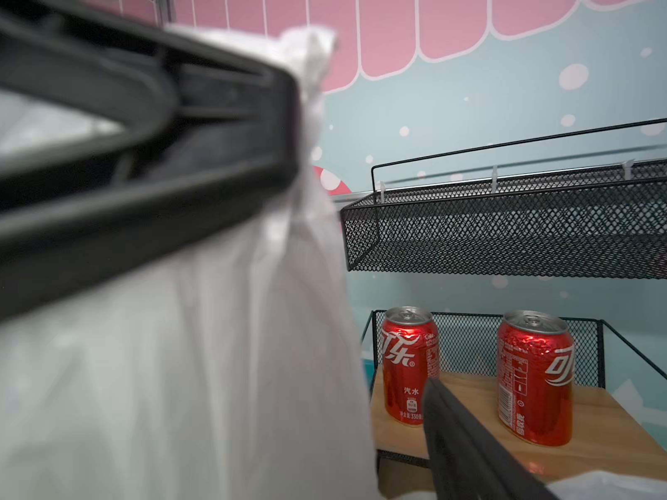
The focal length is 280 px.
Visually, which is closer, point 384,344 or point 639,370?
point 384,344

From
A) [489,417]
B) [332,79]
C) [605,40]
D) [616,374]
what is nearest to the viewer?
[489,417]

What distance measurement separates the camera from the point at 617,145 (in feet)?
1.267

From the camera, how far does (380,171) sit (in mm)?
524

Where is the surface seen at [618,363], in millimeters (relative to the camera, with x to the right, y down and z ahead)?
(399, 149, 422)

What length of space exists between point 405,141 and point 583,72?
0.798 feet

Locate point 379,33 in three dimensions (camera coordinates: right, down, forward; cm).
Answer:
(8.2, -36.3, 49.3)

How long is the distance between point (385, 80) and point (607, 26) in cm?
29.3

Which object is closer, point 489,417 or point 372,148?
point 489,417

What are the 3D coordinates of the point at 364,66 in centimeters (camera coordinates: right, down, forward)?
(5.6, -32.1, 51.5)

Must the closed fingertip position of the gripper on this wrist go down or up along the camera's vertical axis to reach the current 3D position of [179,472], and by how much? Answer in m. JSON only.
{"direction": "up", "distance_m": 0.021}

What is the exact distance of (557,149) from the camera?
41.3 centimetres

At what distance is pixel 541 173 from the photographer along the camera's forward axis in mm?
388

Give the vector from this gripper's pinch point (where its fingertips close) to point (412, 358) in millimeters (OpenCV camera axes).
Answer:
(91, 62, 217)

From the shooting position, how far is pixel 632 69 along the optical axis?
0.370m

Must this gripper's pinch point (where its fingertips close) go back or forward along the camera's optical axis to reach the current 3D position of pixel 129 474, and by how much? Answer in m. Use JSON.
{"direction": "back", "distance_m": 0.063}

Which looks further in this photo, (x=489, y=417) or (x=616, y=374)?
(x=616, y=374)

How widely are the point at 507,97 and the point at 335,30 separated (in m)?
0.328

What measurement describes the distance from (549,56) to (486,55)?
3.14 inches

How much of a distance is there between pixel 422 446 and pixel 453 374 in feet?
0.466

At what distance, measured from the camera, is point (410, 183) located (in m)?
0.506

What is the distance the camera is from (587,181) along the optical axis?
1.211 ft

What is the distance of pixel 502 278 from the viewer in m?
0.468

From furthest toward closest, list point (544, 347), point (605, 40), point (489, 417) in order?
1. point (605, 40)
2. point (489, 417)
3. point (544, 347)

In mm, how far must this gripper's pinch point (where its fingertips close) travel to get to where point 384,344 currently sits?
251

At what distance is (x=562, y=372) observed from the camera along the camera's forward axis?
0.281 m

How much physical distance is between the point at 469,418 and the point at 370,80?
0.552 metres
